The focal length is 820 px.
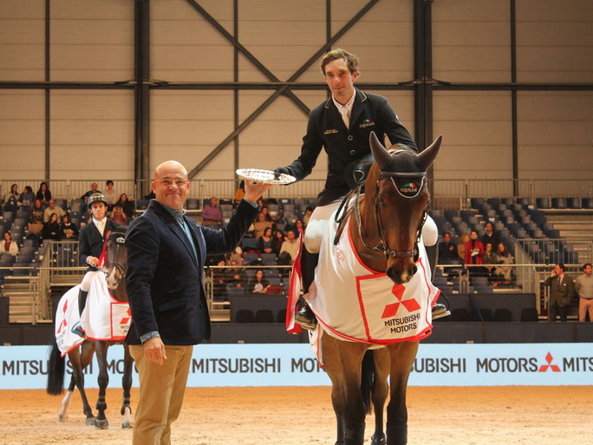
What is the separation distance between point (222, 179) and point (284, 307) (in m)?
9.68

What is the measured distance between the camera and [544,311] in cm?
1730

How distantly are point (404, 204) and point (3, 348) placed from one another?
34.1 ft

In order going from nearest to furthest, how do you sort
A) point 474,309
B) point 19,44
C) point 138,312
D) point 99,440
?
point 138,312
point 99,440
point 474,309
point 19,44

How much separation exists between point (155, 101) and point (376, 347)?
20.0 m

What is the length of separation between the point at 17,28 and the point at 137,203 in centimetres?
670

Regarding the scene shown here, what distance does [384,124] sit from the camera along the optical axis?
586 cm

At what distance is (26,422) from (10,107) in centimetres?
1663

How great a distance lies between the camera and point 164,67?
969 inches

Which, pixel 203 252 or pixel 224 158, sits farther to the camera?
pixel 224 158

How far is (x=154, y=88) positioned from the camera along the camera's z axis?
80.7 ft

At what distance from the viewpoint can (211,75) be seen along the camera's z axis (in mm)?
24825

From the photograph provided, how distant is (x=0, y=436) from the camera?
875cm

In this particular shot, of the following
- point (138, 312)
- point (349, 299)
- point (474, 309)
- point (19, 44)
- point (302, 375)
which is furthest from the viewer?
point (19, 44)

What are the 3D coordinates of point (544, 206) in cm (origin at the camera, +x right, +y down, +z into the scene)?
(726, -46, 2407)

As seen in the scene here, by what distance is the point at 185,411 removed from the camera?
11.0 meters

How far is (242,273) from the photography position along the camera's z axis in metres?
17.2

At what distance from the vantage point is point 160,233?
4745mm

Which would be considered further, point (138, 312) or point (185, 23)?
point (185, 23)

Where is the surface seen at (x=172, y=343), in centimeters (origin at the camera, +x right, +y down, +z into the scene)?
(-71, 70, 474)

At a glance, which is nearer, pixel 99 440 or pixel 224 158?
pixel 99 440

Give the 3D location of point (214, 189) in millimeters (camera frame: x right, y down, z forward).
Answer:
(-2452, -986, 24560)

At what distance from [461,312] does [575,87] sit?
12.5m
